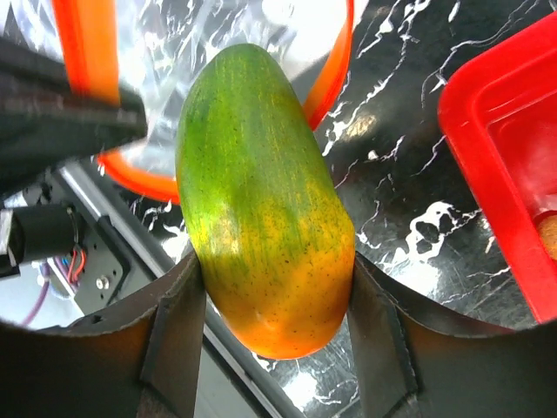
proximity winner pixel [174, 354] vs pixel [517, 171]: pixel [174, 354]
pixel [496, 321] range from camera: 8.2 in
pixel [498, 185] distance from viewpoint: 5.2 in
estimated 3D distance, pixel [496, 321] to pixel [402, 392]: 6.9 in
z offset pixel [148, 234] from pixel [307, 292]: 9.3 in
